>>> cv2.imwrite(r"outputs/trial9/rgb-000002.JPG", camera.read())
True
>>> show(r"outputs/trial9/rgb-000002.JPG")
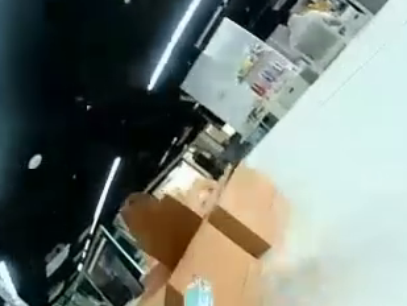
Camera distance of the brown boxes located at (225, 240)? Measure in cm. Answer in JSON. {"result_cm": 27}
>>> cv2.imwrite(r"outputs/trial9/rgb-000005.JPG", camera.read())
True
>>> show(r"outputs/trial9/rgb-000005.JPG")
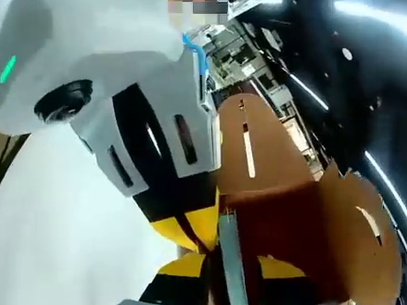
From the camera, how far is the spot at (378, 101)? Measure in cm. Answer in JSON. {"result_cm": 201}
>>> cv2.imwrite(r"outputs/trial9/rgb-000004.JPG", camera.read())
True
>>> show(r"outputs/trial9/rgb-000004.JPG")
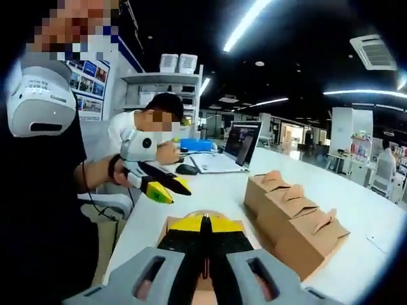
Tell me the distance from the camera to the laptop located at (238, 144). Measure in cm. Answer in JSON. {"result_cm": 76}
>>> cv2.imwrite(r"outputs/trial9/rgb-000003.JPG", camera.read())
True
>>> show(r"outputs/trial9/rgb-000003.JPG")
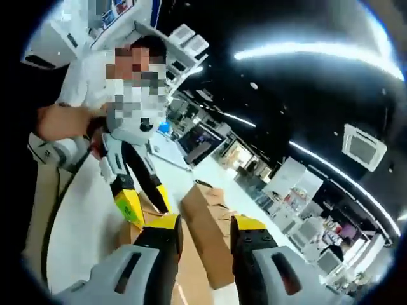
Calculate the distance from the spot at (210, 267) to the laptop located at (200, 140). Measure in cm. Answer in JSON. {"result_cm": 68}
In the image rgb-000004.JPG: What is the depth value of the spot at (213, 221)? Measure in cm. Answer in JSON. {"result_cm": 10}
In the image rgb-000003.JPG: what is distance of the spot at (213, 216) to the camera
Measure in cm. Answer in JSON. {"result_cm": 28}
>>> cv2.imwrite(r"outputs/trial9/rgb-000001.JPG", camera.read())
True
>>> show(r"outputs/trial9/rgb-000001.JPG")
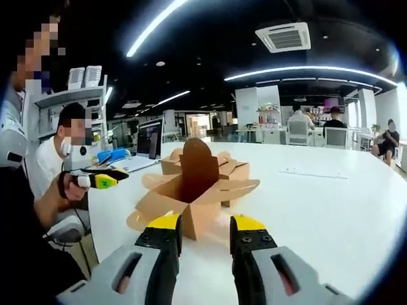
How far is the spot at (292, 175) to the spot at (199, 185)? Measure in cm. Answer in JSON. {"result_cm": 34}
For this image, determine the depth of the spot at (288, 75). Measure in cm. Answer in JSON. {"result_cm": 325}
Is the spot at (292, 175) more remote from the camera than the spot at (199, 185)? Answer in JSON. {"result": true}
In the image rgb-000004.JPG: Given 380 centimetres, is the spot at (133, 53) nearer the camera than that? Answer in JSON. {"result": true}
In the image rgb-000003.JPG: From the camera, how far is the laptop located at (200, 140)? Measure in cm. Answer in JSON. {"result_cm": 80}
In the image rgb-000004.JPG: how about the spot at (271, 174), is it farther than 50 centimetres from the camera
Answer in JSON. {"result": false}
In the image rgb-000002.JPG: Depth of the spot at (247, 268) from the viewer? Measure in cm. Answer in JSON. {"result_cm": 26}
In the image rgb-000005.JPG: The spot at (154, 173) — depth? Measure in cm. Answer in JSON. {"result_cm": 11}
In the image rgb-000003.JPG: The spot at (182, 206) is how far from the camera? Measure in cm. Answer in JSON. {"result_cm": 38}
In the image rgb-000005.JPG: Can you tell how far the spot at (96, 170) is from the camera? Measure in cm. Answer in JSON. {"result_cm": 25}
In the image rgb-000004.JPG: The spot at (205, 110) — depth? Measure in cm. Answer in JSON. {"result_cm": 568}
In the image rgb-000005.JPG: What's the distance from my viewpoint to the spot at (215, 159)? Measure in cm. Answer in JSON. {"result_cm": 11}
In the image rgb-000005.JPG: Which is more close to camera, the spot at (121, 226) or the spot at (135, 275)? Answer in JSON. {"result": "spot at (135, 275)"}
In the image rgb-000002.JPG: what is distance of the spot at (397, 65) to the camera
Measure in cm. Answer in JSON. {"result_cm": 31}
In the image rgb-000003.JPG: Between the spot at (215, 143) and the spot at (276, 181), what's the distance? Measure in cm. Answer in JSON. {"result_cm": 471}
